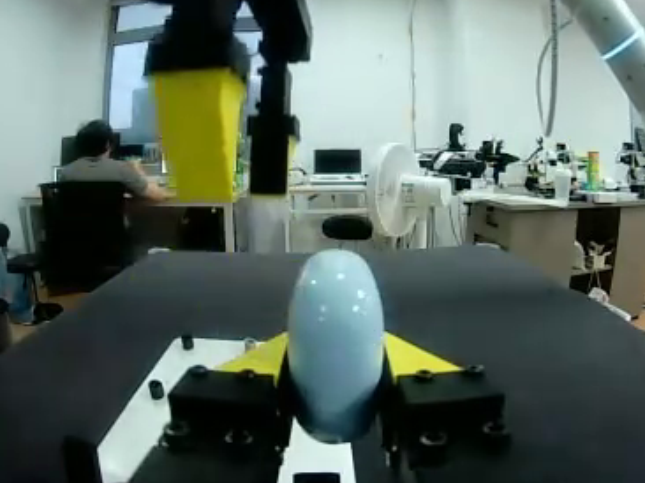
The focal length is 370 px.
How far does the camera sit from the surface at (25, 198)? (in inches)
It's 75.4 inches away.

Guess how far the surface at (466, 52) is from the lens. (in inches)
I'd say 95.4 inches.

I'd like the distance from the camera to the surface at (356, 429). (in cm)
Somewhere near 9.6 centimeters.

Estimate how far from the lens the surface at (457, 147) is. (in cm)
196.0 centimeters, roughly.

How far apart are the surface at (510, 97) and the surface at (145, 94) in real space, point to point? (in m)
Roughly 3.058 meters in a straight line.

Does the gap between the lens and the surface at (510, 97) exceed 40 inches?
Yes

